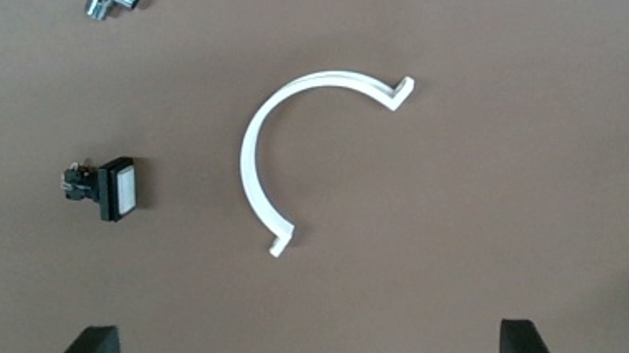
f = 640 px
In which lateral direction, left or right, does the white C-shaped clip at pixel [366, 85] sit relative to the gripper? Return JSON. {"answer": "right"}
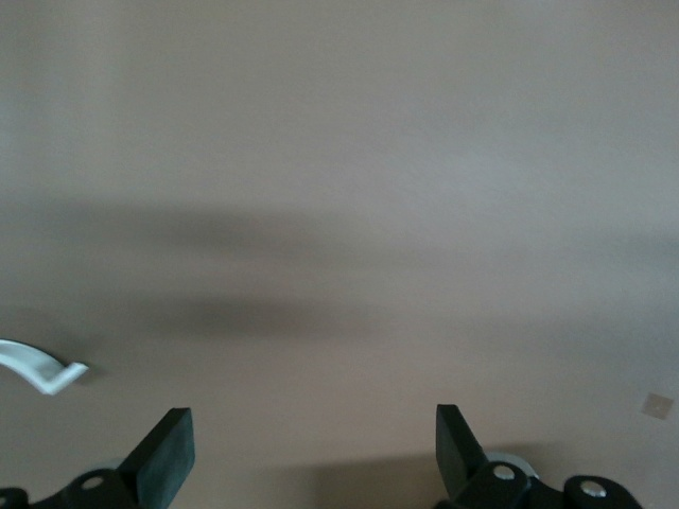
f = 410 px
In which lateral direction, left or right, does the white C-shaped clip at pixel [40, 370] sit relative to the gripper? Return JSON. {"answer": "left"}
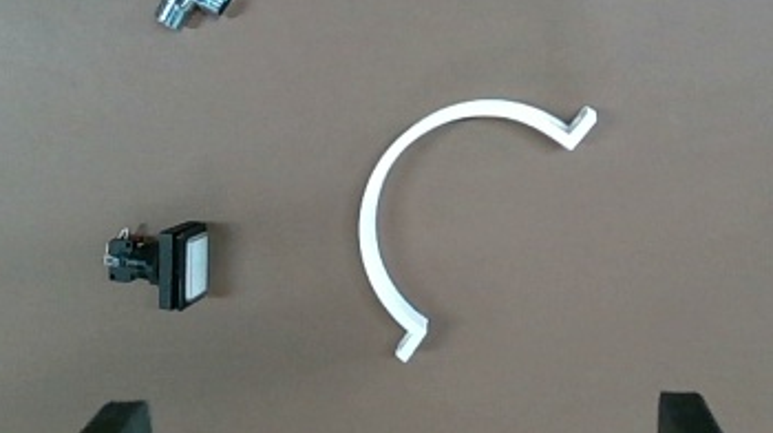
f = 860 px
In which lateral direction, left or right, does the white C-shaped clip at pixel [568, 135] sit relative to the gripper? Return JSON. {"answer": "right"}
